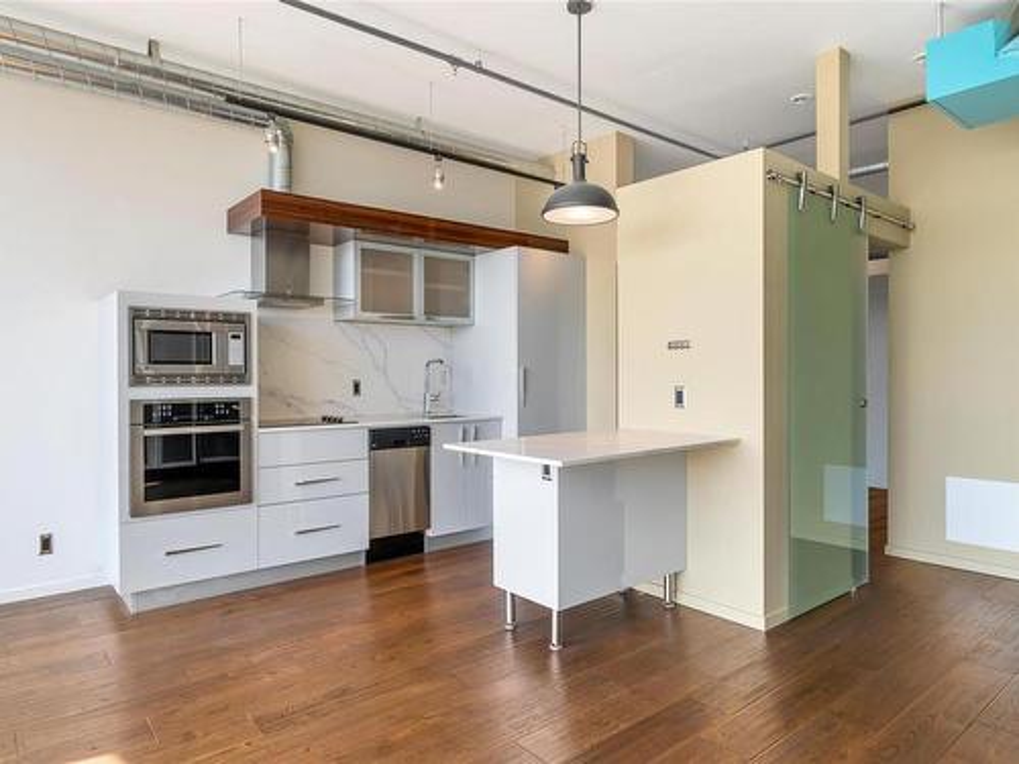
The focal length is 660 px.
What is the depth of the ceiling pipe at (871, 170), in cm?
516.8
